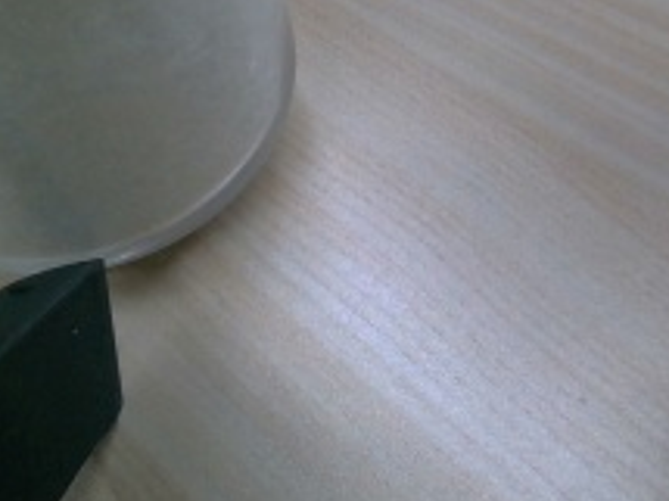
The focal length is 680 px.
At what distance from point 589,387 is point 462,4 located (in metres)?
0.09

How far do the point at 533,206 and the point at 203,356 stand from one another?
0.226ft

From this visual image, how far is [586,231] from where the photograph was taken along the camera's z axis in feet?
0.42

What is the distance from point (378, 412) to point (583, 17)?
0.334 feet

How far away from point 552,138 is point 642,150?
1.9cm

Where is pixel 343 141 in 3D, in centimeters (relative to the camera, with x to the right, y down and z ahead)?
(0.2, -2.3, 14.1)

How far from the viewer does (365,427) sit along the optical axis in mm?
114

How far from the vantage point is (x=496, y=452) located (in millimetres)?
111

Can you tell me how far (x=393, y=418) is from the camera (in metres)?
0.12

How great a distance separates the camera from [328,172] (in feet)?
0.45

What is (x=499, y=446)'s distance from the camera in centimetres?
11.2

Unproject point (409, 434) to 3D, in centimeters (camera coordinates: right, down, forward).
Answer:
(1.3, 3.1, 11.3)

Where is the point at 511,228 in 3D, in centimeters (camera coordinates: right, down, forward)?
(3.5, -0.4, 12.9)

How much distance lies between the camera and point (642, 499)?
0.10m

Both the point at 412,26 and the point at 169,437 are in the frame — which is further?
the point at 412,26

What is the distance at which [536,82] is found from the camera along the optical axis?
14.4cm

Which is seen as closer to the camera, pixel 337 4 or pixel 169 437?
pixel 169 437

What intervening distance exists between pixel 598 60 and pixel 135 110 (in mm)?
100

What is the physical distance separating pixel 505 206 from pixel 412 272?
2.4cm

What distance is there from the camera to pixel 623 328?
120 mm
